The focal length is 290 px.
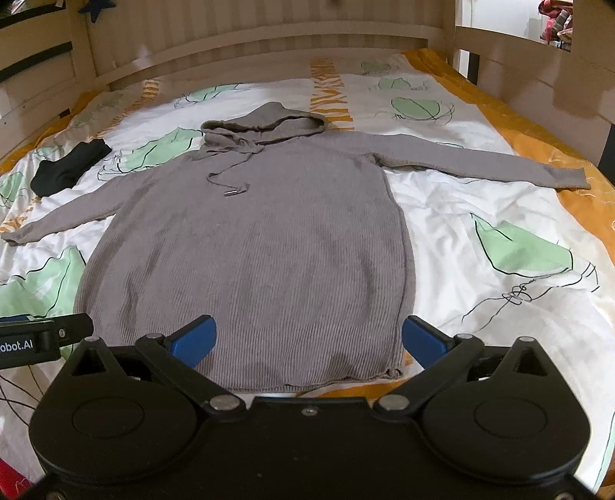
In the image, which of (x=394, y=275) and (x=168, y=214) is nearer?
(x=394, y=275)

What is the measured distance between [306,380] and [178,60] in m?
1.54

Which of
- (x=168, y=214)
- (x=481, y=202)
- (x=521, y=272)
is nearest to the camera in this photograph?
(x=521, y=272)

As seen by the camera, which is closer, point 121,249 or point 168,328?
point 168,328

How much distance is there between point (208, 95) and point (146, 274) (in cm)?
84.7

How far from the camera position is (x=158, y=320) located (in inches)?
9.91

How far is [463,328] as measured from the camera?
204 millimetres

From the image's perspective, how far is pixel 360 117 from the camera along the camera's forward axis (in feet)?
1.93

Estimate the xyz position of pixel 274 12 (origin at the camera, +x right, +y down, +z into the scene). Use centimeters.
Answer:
(-17.0, -110.8, 96.4)

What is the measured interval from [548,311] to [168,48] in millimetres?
1671

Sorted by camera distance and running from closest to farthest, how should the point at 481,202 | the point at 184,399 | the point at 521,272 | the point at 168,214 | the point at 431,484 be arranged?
the point at 431,484 < the point at 184,399 < the point at 521,272 < the point at 481,202 < the point at 168,214

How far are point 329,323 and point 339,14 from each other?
53.90 inches

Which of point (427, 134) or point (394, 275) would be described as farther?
point (427, 134)

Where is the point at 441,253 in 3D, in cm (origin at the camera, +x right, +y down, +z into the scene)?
(13.1, 0.1, 26.7)

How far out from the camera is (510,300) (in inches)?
8.00

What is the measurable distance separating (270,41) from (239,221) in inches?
47.01

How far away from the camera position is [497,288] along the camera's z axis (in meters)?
0.22

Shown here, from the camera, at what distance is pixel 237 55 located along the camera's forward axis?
1112 millimetres

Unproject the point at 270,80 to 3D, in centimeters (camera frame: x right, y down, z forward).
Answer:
(-15.4, -64.5, 92.6)

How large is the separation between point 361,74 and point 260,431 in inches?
44.85

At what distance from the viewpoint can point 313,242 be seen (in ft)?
1.00

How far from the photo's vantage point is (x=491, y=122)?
522mm

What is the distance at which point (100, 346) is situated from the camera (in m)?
0.07
